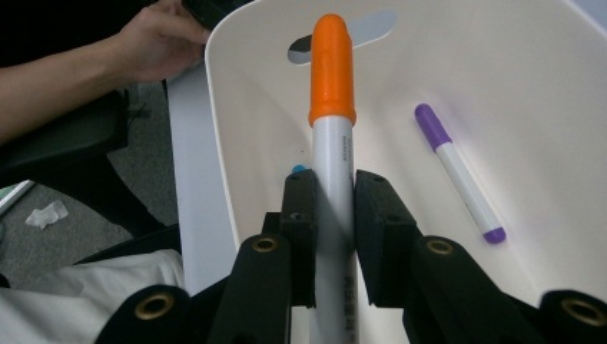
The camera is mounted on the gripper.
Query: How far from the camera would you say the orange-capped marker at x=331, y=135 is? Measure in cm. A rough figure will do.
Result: 11 cm.
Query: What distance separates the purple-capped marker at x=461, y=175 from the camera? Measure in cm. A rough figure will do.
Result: 25 cm.
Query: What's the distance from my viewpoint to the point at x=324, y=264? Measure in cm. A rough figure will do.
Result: 9 cm.
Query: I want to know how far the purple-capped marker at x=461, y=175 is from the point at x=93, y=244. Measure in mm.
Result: 1203 mm.
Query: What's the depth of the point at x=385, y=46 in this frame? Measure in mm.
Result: 246 mm.
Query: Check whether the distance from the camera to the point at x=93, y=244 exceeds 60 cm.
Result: Yes.
